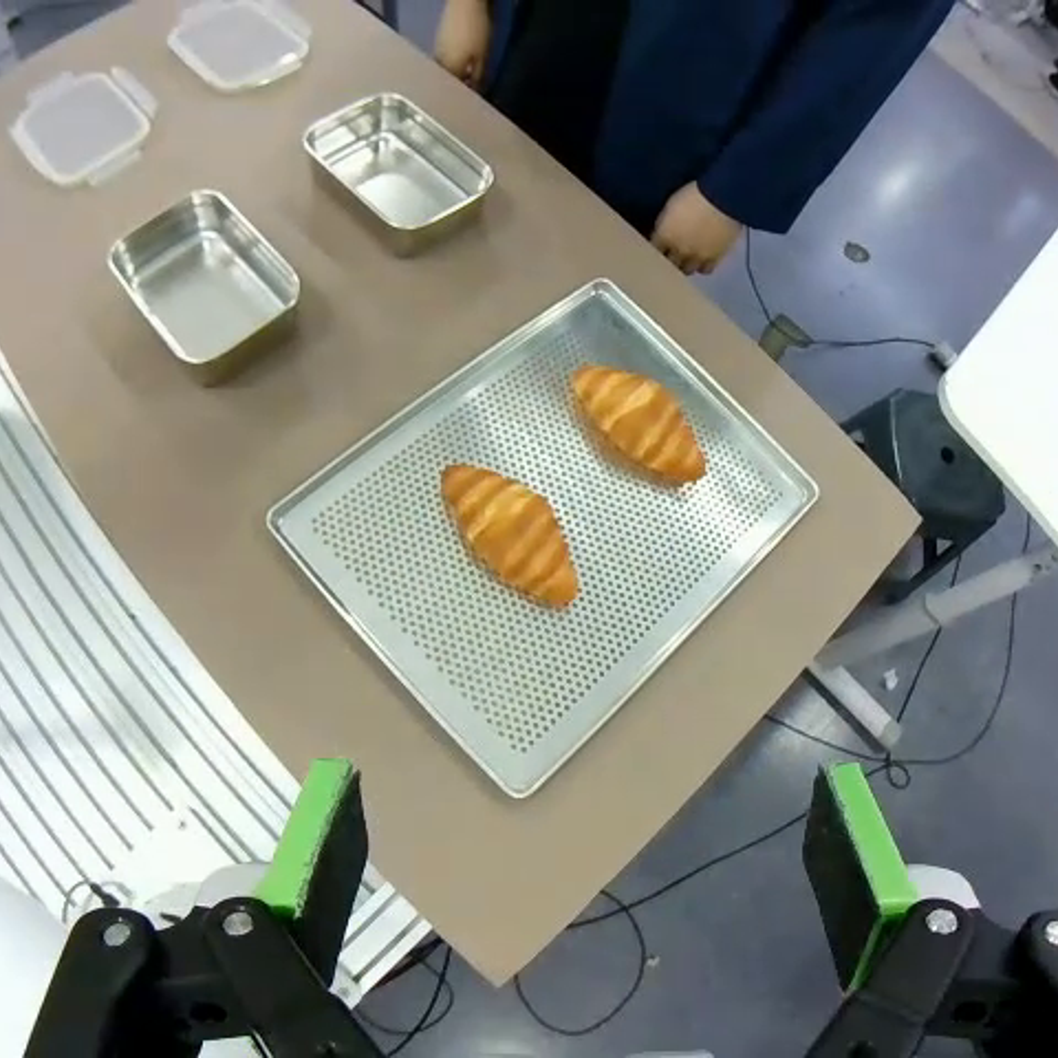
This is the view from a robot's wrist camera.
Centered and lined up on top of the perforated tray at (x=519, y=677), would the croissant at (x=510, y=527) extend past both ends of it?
No
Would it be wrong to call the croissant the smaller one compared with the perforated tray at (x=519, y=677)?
No
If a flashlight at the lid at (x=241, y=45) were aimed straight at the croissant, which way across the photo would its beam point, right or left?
Right
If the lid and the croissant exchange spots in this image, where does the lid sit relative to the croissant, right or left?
Right
